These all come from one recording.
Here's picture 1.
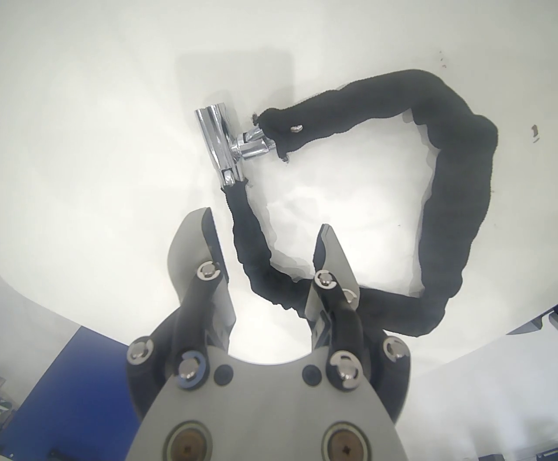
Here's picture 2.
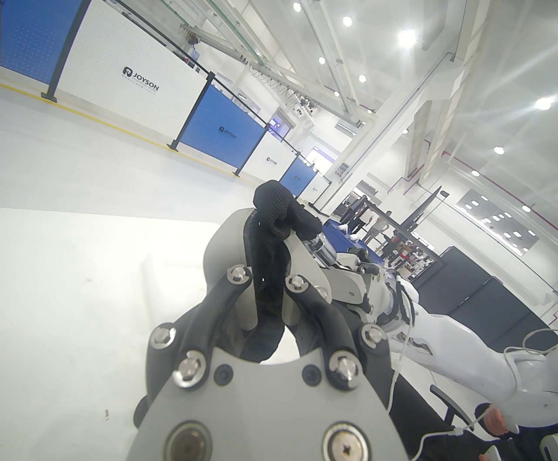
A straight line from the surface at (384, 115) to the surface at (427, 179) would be 331.3 centimetres long.
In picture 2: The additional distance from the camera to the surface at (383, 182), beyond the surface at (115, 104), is 374.9 centimetres.
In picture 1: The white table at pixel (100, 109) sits 13.6 centimetres from the camera.
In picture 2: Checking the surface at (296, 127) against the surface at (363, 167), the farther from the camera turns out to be the surface at (296, 127).
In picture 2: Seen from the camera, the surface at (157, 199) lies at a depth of 194.0 centimetres.
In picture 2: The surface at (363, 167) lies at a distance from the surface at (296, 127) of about 284.0 centimetres.
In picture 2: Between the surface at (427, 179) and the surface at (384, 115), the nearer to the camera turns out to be the surface at (384, 115).
